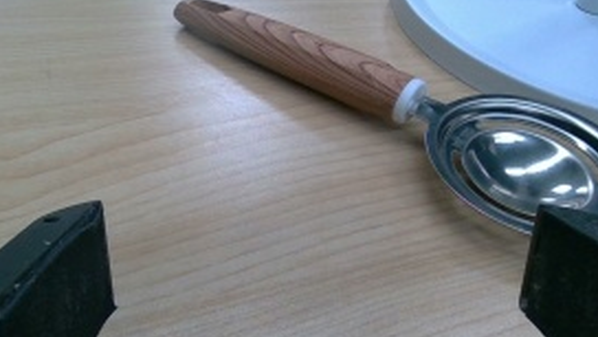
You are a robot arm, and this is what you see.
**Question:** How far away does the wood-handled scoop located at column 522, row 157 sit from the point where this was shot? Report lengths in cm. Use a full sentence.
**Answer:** From the viewpoint of this photo, the wood-handled scoop located at column 522, row 157 is 16.4 cm away.

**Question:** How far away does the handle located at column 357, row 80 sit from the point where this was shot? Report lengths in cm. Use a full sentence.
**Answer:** From the viewpoint of this photo, the handle located at column 357, row 80 is 17.9 cm away.

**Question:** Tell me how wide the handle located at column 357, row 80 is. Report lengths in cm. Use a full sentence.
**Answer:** From the image, the width of the handle located at column 357, row 80 is estimated at 2.0 cm.

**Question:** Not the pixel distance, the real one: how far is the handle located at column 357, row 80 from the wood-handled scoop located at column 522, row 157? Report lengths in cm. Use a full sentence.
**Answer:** The wood-handled scoop located at column 522, row 157 lies at a distance from the handle located at column 357, row 80 of about 6.4 cm.

